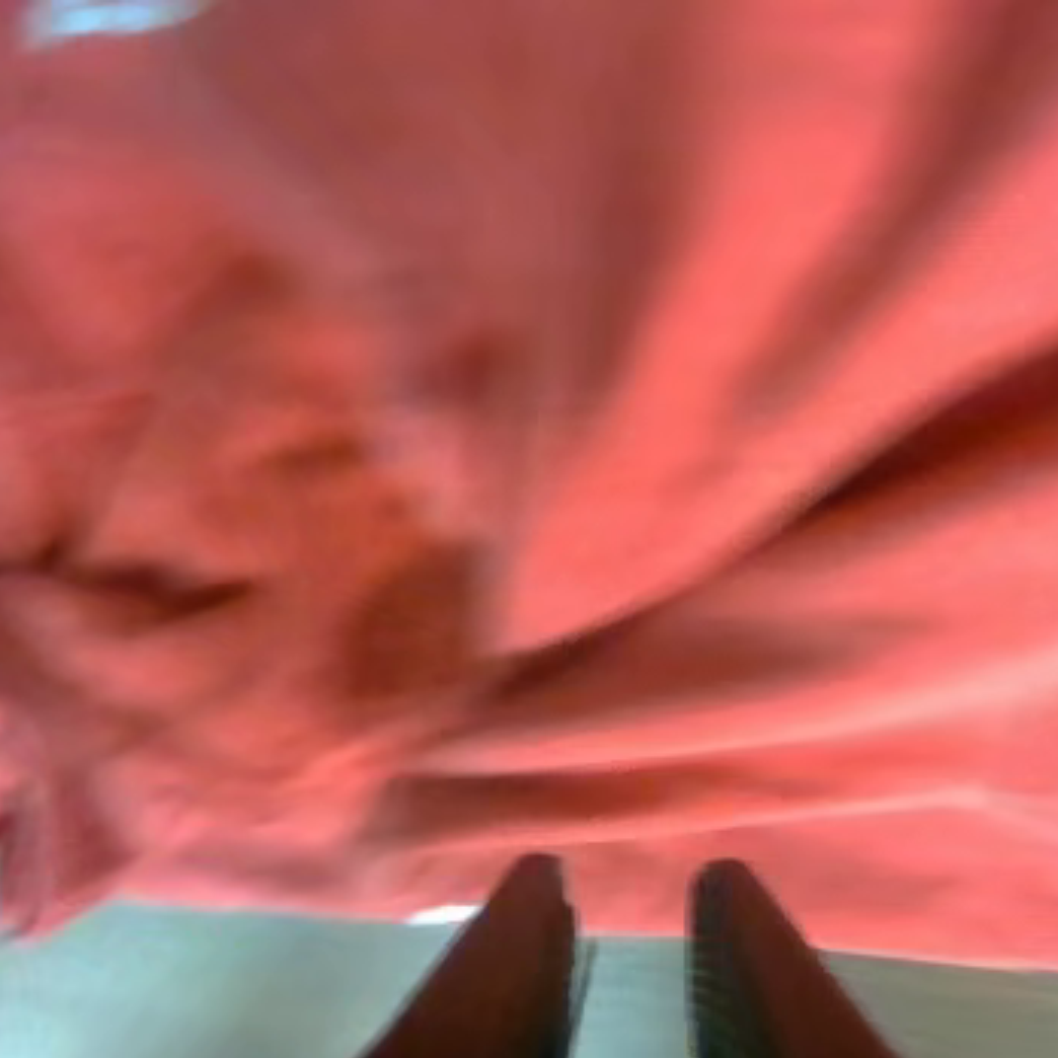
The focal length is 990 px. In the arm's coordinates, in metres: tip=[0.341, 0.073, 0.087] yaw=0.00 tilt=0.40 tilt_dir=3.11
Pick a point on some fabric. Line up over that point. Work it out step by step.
Fabric: pixel (822, 439)
Going straight down, the gripper lands at: (823, 568)
Gap right in the picture ≈ -0.001 m
Gap up in the picture ≈ 0.023 m
Picture right, in the arm's axes = (cos(yaw), sin(yaw)) = (cos(0.00), sin(0.00)) = (1.000, 0.000)
Picture up, in the arm's axes = (-sin(yaw), cos(yaw)) = (0.000, 1.000)
Move = gap right · picture right + gap up · picture up = -0.001 · (1.000, 0.000) + 0.023 · (0.000, 1.000) = (-0.001, 0.023) m
Goal = tip + move = (0.341, 0.073) + (-0.001, 0.023) = (0.340, 0.096) m
Length of the move = √((-0.001)² + 0.023²) = 0.023 m
Lined up before moving (within 0.02 m)? 0.023 ≥ 0.02, so no
